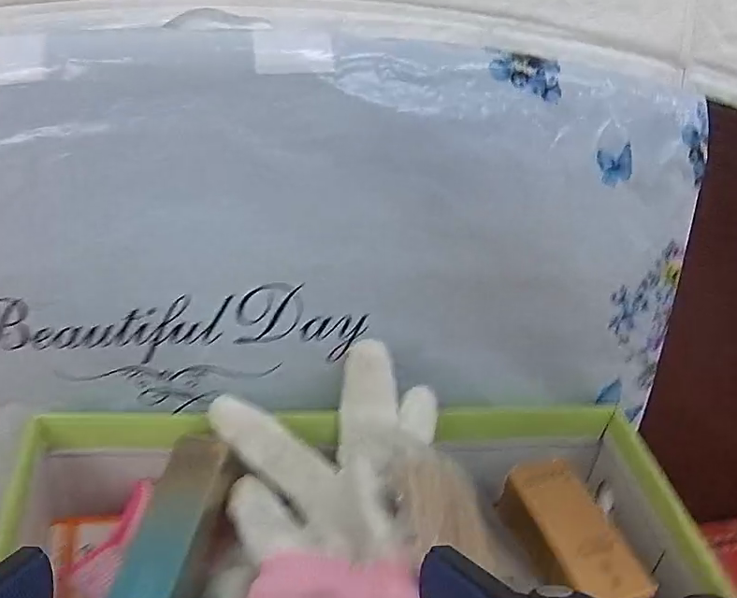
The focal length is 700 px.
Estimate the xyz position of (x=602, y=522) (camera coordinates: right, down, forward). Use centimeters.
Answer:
(10.0, 8.8, 26.6)

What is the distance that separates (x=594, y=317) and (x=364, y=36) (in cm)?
16.1

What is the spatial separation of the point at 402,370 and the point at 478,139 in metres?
0.107

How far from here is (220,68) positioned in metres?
0.243

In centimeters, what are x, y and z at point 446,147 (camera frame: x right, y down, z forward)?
(3.2, -6.0, 27.0)

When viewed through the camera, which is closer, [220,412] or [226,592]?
[226,592]

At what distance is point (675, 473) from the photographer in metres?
0.373

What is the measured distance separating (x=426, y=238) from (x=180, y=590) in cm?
16.6

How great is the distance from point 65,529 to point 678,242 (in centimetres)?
31.5

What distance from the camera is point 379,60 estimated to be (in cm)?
25.3

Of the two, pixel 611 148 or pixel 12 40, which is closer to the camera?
pixel 12 40

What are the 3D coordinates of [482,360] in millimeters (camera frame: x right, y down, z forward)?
(52, 27, 314)

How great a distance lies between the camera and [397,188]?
0.273 m

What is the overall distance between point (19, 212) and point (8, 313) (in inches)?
1.82

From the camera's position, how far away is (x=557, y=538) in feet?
0.845

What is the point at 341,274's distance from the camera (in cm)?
28.5

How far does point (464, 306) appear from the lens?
0.986 ft

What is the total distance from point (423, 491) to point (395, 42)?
0.168 m

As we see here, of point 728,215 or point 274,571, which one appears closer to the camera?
point 274,571

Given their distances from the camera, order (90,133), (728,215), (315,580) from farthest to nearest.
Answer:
(728,215) > (90,133) > (315,580)

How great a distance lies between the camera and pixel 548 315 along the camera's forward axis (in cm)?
30.9

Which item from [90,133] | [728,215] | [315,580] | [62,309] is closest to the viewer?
[315,580]

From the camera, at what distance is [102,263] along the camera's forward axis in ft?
0.866
